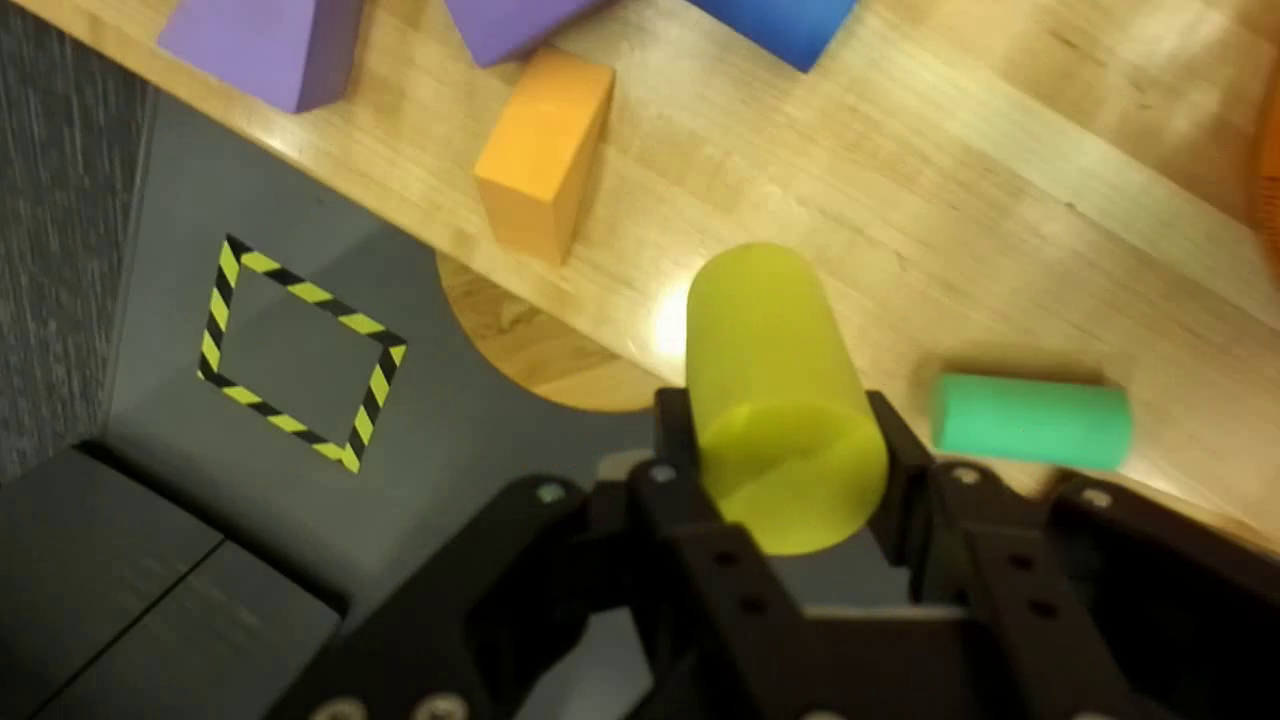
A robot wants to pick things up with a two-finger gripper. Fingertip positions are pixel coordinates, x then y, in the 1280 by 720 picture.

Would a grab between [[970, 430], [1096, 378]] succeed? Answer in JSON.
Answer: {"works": false, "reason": "too_narrow"}

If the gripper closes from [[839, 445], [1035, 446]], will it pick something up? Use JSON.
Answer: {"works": false, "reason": "finger_hits_object"}

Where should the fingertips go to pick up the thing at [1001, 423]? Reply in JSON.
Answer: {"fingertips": [[916, 413], [1131, 392]]}

